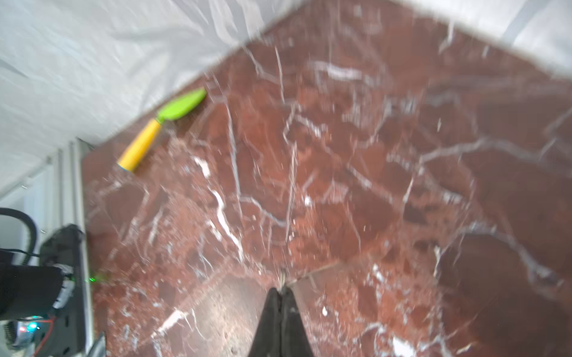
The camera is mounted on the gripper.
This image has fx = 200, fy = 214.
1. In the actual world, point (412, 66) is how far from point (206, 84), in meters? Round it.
approx. 0.38 m
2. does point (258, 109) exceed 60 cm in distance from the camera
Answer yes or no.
no
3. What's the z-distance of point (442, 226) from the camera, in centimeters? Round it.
approx. 24 cm
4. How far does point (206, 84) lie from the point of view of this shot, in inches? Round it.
approx. 17 in
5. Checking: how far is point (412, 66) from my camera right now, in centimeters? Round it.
approx. 34 cm
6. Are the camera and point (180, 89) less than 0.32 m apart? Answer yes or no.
no
